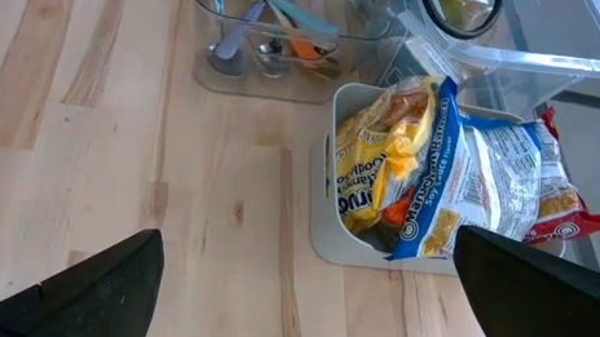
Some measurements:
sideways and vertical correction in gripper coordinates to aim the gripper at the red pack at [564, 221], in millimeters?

right by 205 / down by 85

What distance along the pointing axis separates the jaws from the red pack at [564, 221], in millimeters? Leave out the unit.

190

